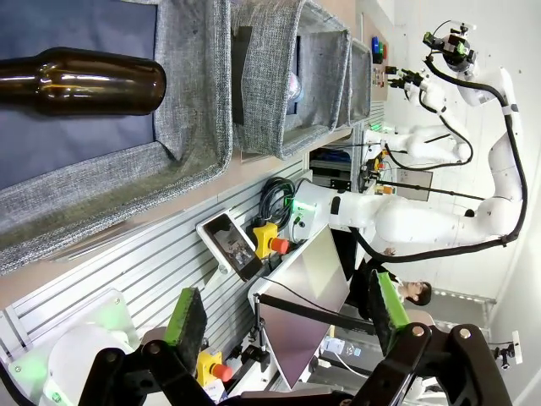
> At which pixel can you see a brown bottle, and how far away, in millimeters? Write not visible for anything that's not in the picture.
(x=80, y=80), 184 mm
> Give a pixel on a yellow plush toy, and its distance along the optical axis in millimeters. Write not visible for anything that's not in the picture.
not visible
> Estimate depth: the point at (x=144, y=309). Use a full sentence.
From the viewpoint of this photo, the point at (x=144, y=309) is 512 mm away.
